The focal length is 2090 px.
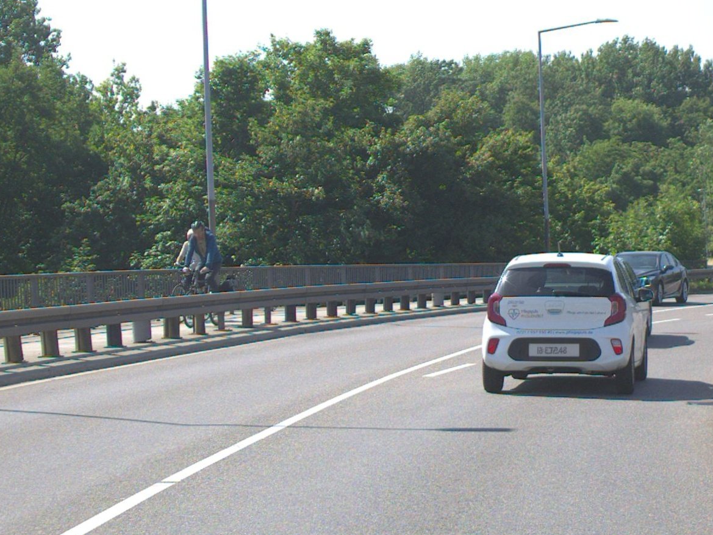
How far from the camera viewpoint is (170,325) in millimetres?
31302

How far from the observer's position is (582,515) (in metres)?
11.9

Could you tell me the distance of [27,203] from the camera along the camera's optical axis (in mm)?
79282

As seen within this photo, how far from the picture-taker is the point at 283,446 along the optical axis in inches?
621

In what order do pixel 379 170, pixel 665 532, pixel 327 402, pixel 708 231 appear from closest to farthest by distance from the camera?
pixel 665 532 < pixel 327 402 < pixel 379 170 < pixel 708 231

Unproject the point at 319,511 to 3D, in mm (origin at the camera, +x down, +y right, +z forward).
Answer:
(1395, -215, 12022)

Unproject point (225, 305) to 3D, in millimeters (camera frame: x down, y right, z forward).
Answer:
(591, -2082, 33190)

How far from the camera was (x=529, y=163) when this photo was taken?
69.3m

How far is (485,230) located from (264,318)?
101ft

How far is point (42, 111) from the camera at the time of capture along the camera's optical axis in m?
76.5

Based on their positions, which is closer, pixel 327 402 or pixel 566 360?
pixel 327 402

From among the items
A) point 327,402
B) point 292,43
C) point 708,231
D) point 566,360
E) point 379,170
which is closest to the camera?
point 327,402

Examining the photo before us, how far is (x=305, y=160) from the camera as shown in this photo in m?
68.6

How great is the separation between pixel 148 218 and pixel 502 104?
523 inches

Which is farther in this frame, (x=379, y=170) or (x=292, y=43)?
(x=292, y=43)

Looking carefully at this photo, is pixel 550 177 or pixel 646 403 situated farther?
pixel 550 177

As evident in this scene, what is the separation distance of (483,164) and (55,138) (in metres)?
17.9

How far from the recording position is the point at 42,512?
1186cm

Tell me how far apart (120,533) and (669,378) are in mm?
14299

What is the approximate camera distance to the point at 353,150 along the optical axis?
65053 millimetres

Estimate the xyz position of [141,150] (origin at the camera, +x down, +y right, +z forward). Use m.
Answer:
(-4.08, -7.58, 73.83)

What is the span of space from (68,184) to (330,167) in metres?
15.7

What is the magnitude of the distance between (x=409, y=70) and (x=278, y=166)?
7.40 m
